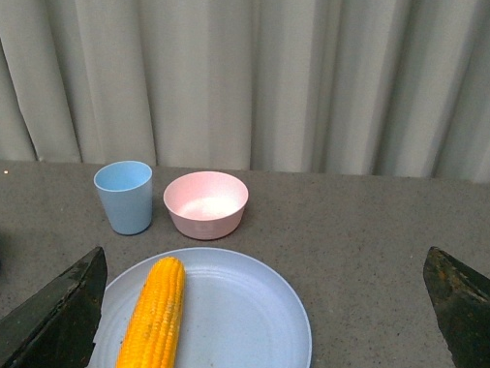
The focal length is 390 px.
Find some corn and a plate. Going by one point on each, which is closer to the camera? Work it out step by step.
Corn: pixel (144, 364), depth ≈ 32.0 cm
Plate: pixel (246, 332), depth ≈ 40.0 cm
Depths: 32.0 < 40.0
Answer: corn
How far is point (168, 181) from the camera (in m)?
0.669
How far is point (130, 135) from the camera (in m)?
0.684
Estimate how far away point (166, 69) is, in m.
0.626
